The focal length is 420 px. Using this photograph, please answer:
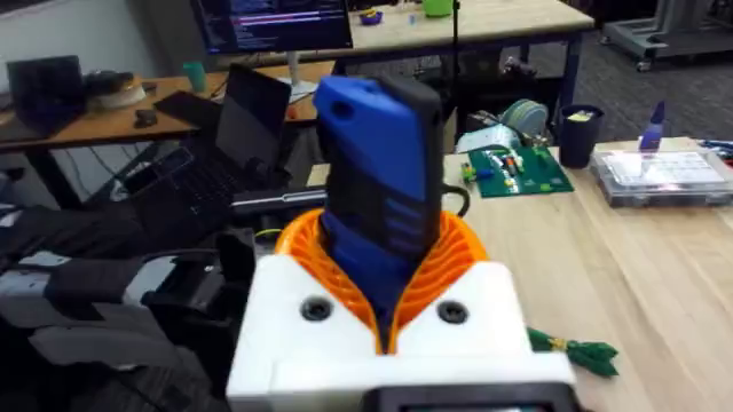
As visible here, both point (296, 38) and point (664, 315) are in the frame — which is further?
point (296, 38)

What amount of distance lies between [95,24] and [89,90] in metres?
1.393

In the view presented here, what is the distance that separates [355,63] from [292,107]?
0.804m

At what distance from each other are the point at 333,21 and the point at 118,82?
956 mm

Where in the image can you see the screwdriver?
(378, 218)

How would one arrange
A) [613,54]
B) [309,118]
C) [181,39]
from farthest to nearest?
[613,54] → [181,39] → [309,118]

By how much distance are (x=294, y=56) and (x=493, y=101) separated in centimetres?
143.0

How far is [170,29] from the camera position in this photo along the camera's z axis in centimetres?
332.2

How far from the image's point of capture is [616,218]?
0.691 metres

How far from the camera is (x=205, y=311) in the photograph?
35.4 centimetres

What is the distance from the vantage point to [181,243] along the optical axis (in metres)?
0.775

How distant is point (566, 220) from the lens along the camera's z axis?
0.700 meters

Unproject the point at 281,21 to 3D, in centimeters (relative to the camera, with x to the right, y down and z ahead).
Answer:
(-31.9, -63.5, 148.2)

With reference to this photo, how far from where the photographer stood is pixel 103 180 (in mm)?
2714

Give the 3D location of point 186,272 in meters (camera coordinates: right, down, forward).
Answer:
(-0.169, 0.067, 0.382)

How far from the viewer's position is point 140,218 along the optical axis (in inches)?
34.61

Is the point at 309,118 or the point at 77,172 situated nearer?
the point at 309,118

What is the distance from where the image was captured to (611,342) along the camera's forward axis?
1.647ft
